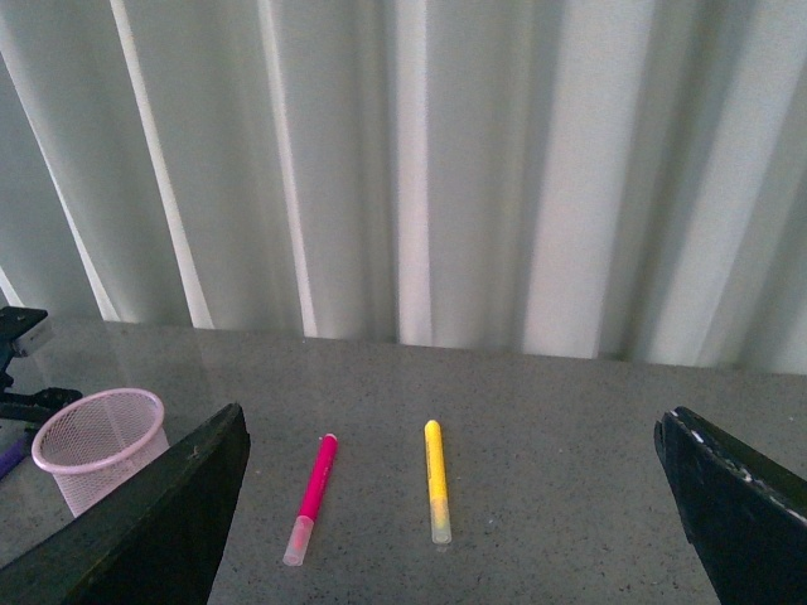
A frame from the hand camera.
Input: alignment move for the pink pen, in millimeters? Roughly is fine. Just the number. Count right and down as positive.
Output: -86, 288
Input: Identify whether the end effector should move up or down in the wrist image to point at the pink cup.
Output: down
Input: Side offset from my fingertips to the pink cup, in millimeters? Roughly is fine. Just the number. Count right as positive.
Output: -260
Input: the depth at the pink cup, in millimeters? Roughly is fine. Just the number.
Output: 407
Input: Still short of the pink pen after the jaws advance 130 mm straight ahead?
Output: Yes
